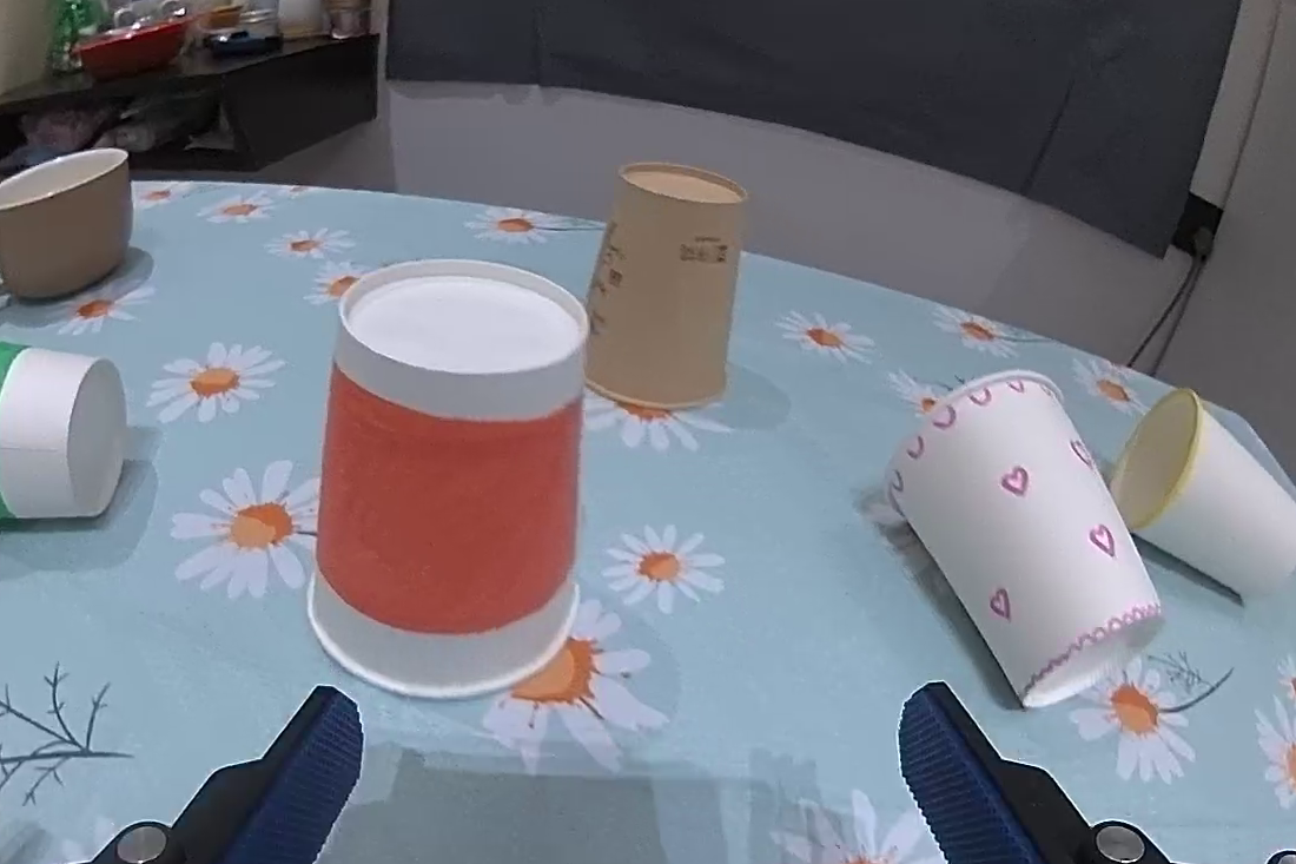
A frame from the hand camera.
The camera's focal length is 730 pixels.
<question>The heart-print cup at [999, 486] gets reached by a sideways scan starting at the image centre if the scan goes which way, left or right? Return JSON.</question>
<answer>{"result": "right"}</answer>
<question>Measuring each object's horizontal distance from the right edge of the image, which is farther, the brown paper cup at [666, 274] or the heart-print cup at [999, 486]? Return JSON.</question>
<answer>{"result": "the brown paper cup"}</answer>
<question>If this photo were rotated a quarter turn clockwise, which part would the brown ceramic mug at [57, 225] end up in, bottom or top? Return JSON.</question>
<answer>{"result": "top"}</answer>
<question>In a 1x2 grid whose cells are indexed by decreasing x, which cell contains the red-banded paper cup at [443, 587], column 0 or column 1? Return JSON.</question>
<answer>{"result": "column 1"}</answer>
